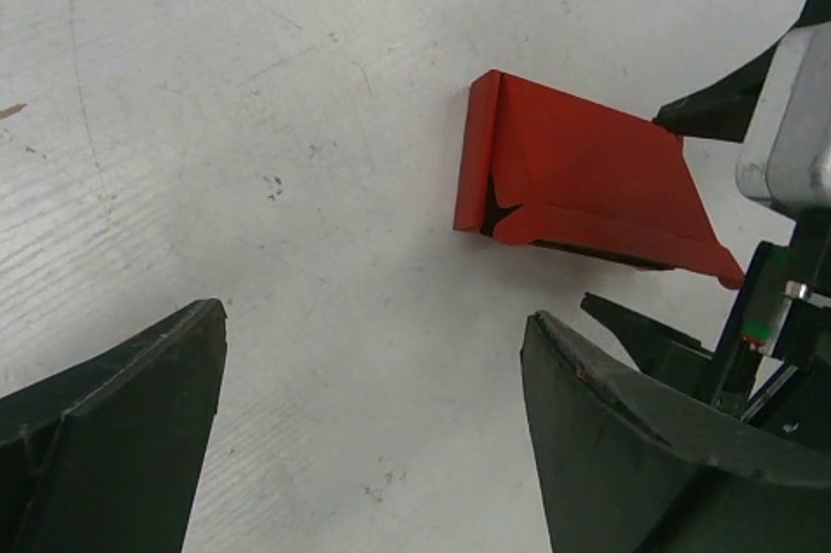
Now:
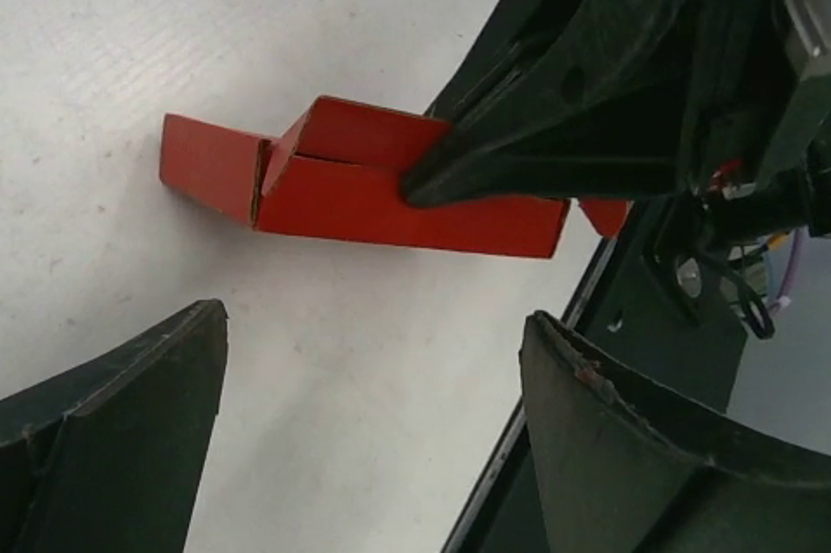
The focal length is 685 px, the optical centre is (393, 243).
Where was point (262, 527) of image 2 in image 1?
[476, 507]
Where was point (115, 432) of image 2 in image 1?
on the gripper
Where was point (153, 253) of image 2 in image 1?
[446, 304]
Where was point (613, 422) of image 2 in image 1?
on the gripper
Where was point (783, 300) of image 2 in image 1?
out of view
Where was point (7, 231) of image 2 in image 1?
[366, 275]
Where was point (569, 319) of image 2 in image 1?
[748, 412]
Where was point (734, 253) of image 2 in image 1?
out of view
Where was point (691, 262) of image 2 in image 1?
out of view
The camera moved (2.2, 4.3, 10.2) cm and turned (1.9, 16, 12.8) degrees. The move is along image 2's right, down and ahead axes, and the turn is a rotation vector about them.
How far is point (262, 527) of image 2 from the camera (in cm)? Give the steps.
Match in image 1: (476, 507)
Lens distortion: small
Without the rotation = (476, 507) rotated by (-1.9, -16, -12.8) degrees = (345, 528)
Parallax in x = 345 − 262 = 83 px
Pixels from centre = 345 − 393 = -48 px
Depth = (focal length × move right − pixels from centre × move ahead) ÷ parallax = (685 × 2.2 − (-48) × 10.2) ÷ 83 = (1507 − (-489.6)) ÷ 83 = 1996.6 ÷ 83 = 24.1 cm
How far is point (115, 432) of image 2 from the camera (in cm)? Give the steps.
Match in image 1: it moves with the camera, so can't triangulate
Depth ≈ 9.3 cm
